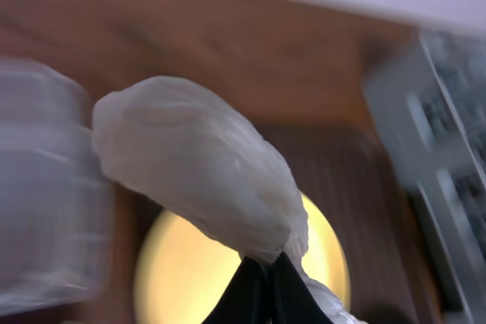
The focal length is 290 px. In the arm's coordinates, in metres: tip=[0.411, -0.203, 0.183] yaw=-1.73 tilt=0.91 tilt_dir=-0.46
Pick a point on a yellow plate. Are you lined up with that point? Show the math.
Yellow plate: at (189, 265)
Spot straight below the gripper: (259, 265)
Error right in the image ≈ 0.004 m
Error up in the image ≈ 0.010 m
Image right, in the arm's axes = (cos(yaw), sin(yaw)) = (cos(-1.73), sin(-1.73)) = (-0.159, -0.987)
Image up, in the arm's axes = (-sin(yaw), cos(yaw)) = (0.987, -0.159)
Move = error right * image right + error up * image up = 0.004 * (-0.159, -0.987) + 0.010 * (0.987, -0.159) = (0.009, -0.006) m
Target = tip + move = (0.411, -0.203) + (0.009, -0.006) = (0.420, -0.209) m
Length of the move = sqrt(0.009^2 + (-0.006)^2) = 0.011 m
Lined up (within 0.02 m)? 0.011 < 0.02, so yes
